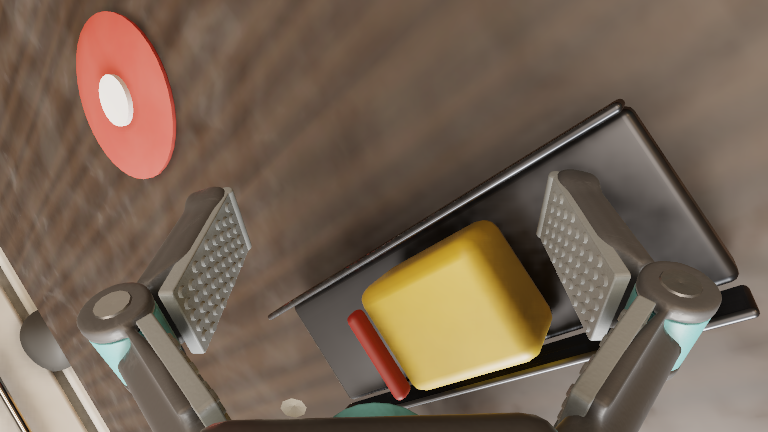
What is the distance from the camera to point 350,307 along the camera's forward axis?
203 mm

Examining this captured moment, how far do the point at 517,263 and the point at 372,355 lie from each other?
0.199ft

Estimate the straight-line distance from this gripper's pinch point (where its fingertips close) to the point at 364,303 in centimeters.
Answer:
4.2

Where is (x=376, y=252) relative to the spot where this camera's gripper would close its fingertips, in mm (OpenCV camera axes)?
(-5, 17, 28)

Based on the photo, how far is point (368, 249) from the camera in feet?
0.67

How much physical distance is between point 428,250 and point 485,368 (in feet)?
0.14

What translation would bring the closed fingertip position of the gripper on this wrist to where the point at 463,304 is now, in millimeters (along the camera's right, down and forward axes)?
(23, 31, -2)

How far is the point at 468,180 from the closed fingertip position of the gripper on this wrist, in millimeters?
46

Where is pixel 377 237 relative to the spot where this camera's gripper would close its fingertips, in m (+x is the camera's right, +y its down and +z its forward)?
(-0.005, 0.013, 0.064)

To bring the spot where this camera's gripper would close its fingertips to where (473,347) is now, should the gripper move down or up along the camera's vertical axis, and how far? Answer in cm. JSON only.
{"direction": "down", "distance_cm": 4.5}

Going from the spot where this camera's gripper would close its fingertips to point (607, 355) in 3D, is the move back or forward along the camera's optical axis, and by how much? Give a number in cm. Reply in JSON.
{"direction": "back", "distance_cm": 5.9}

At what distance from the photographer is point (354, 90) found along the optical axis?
0.18 m

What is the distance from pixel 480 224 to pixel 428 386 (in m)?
0.06

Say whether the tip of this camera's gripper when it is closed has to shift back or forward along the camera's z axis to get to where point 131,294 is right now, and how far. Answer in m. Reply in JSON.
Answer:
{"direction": "back", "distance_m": 0.041}

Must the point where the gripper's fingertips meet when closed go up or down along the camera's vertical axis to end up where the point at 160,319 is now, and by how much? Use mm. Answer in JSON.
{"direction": "down", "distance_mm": 27}

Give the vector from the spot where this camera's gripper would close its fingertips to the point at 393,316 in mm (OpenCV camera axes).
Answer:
(1, 38, 15)

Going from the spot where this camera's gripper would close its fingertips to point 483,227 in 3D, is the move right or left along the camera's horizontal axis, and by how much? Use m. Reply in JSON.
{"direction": "right", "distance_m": 0.032}

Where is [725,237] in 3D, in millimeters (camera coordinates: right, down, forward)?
(106, 7, 130)

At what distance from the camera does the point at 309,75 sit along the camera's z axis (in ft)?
0.63

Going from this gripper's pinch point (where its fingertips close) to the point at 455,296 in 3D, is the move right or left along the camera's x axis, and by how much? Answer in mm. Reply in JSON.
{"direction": "right", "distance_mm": 21}
